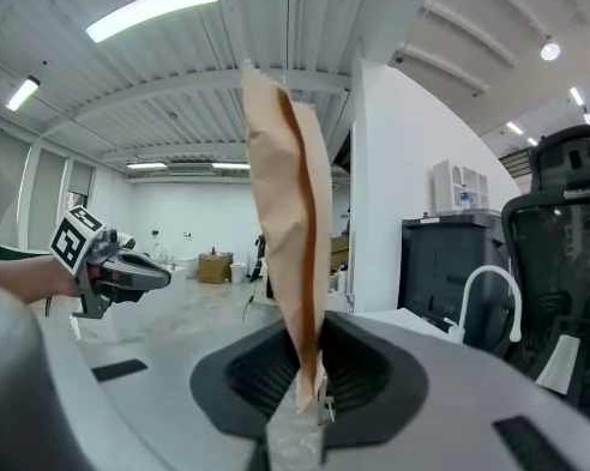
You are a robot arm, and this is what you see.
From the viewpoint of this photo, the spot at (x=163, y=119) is 2.26 m away.
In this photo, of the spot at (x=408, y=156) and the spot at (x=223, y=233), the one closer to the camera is the spot at (x=408, y=156).
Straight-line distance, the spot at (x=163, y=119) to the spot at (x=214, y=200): 2.34 m.
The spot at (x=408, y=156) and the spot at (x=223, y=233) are 4.21 m apart.
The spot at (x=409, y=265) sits 1.02 m from the camera.
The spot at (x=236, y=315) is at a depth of 2.52 m.
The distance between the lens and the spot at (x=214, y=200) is 4.40 m.
